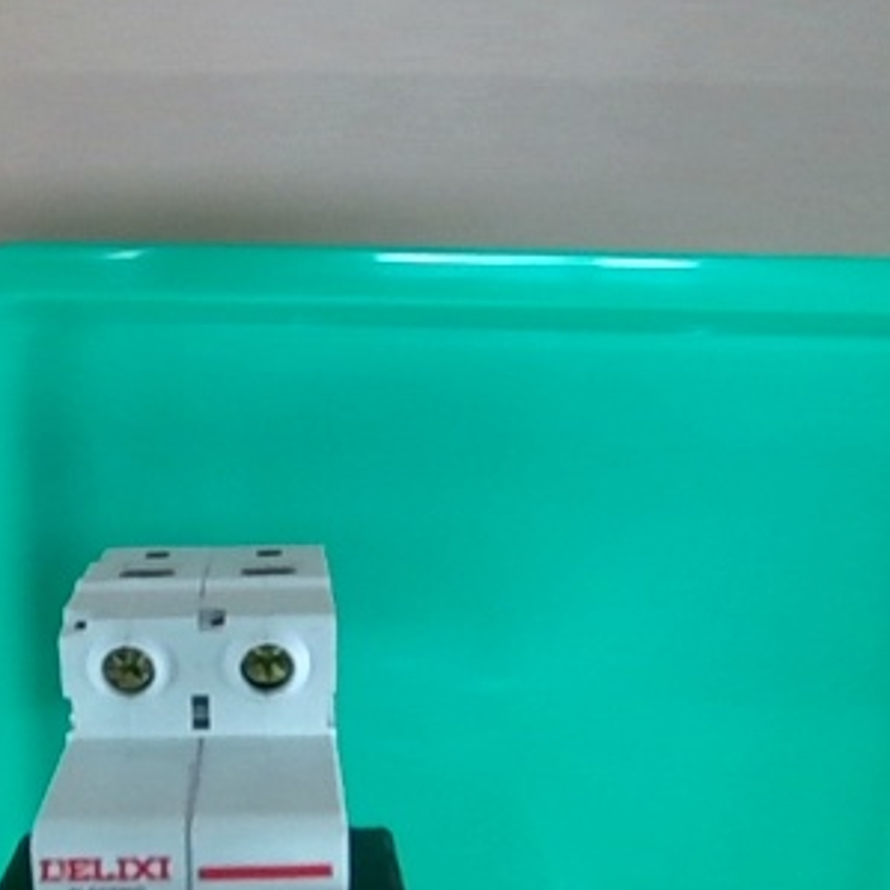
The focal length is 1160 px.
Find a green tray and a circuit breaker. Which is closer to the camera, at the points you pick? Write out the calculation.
Green tray: at (721, 617), depth ≈ 34.3 cm
Circuit breaker: at (200, 781), depth ≈ 14.1 cm
Comparison: 14.1 < 34.3
Closer: circuit breaker
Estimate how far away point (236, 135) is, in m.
0.31
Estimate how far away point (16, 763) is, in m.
0.35
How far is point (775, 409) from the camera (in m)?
0.33
